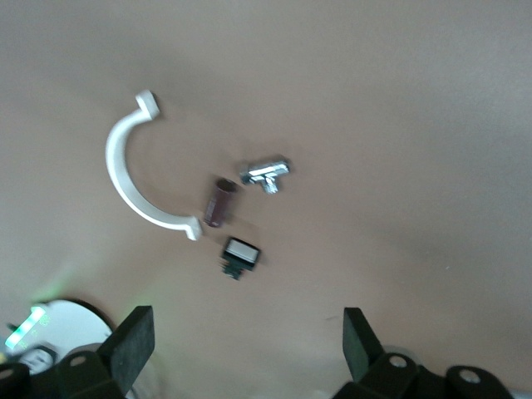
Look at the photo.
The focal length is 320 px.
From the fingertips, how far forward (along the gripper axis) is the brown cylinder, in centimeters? 25.0
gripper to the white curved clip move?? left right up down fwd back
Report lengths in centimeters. left 19.0, then up 7.4, then forward 28.3
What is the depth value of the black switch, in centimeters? 44.3
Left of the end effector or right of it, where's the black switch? left
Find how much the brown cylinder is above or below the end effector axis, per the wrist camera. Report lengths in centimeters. up 4.1
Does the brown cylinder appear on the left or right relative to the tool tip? left
